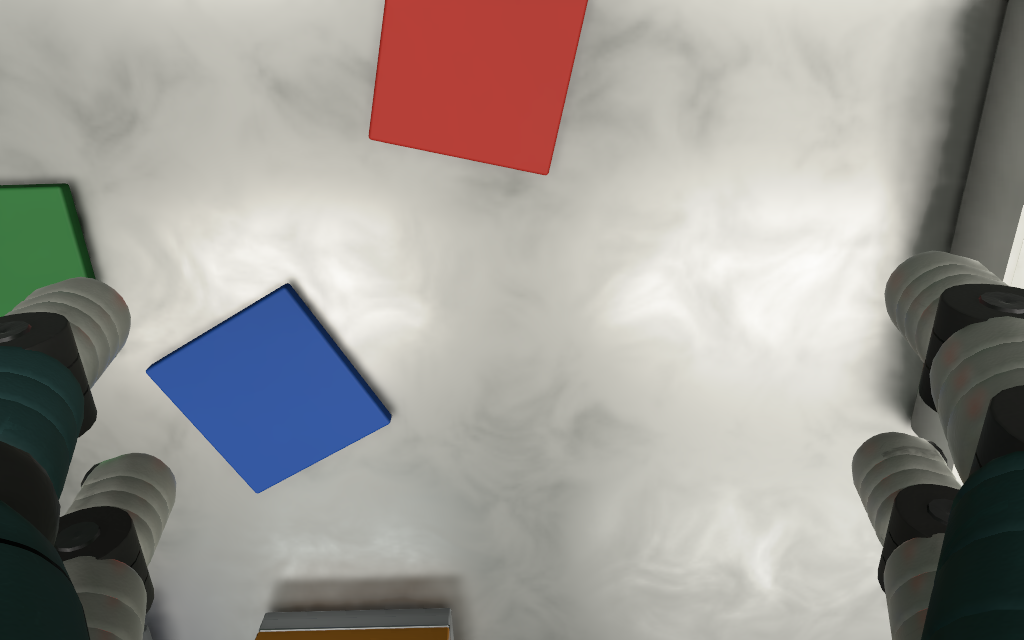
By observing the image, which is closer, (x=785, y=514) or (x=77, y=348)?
(x=77, y=348)

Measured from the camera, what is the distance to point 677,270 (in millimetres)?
431

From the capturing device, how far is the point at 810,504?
0.50 meters

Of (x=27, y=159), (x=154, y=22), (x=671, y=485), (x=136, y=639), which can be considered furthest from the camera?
(x=671, y=485)

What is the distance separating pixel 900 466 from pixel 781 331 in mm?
334

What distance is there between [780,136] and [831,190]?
45 millimetres

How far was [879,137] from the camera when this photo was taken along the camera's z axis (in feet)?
1.31

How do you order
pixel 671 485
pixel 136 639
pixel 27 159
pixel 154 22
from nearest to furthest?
pixel 136 639, pixel 154 22, pixel 27 159, pixel 671 485

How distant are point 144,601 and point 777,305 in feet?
1.30

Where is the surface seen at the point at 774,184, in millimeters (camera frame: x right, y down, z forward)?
(149, -77, 410)

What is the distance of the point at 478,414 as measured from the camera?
0.47 metres

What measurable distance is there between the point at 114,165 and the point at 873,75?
16.48 inches

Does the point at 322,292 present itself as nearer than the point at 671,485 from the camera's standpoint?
Yes

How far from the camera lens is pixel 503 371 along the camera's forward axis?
0.46 m

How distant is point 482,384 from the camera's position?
0.46m

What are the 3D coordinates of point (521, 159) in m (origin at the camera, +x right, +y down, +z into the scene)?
(0.005, -0.088, 0.394)

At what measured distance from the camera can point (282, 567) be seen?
52.4 centimetres

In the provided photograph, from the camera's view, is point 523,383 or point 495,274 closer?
point 495,274

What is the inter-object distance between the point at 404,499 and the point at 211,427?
0.14 m

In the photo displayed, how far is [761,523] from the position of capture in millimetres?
510

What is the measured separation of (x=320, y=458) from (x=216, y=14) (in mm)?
270

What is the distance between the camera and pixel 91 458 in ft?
1.59

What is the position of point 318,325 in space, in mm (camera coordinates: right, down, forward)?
(-118, 3, 439)
